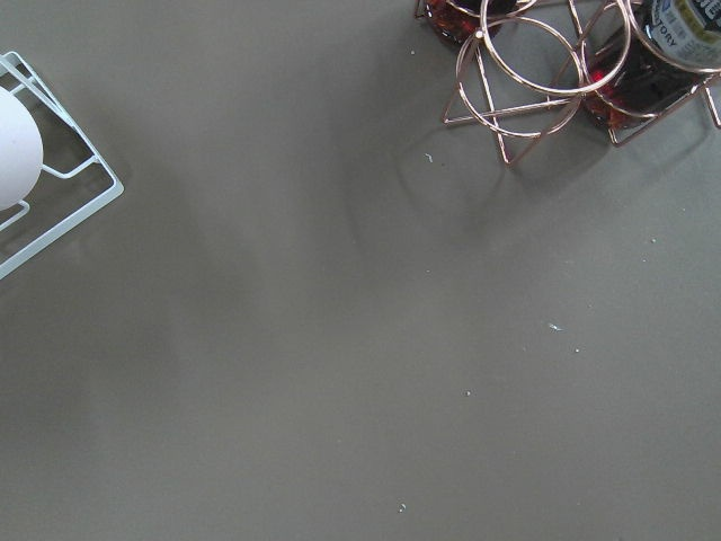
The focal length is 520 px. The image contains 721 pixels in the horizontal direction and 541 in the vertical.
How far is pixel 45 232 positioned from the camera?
0.367 metres

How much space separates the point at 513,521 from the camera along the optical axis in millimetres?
360

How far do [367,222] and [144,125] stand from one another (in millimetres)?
181

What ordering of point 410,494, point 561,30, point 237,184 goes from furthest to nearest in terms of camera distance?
point 561,30 > point 237,184 > point 410,494

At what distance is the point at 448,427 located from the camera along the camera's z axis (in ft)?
1.205

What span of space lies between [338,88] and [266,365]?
21.6cm

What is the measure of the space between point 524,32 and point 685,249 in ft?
0.697

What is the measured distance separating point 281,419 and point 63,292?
177 mm

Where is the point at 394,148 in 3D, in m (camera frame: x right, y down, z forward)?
(0.026, -0.096, 0.399)

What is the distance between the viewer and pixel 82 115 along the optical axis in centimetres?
38.9

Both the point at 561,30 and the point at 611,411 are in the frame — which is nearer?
the point at 611,411

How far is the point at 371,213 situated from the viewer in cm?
39.0

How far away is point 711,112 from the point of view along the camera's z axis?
1.372ft

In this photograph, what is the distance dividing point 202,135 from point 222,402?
0.196 meters

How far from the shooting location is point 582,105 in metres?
0.413

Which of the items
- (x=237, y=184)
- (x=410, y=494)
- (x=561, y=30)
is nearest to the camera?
(x=410, y=494)

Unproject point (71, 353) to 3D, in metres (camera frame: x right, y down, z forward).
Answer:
(-0.200, 0.055, 0.362)

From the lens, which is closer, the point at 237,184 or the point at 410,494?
the point at 410,494

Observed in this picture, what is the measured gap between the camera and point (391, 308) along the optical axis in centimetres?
37.9

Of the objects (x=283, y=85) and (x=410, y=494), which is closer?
(x=410, y=494)

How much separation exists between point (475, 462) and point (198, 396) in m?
0.198

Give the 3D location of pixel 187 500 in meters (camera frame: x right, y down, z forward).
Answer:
(-0.116, 0.152, 0.351)

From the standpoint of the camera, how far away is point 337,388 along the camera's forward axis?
1.207 ft
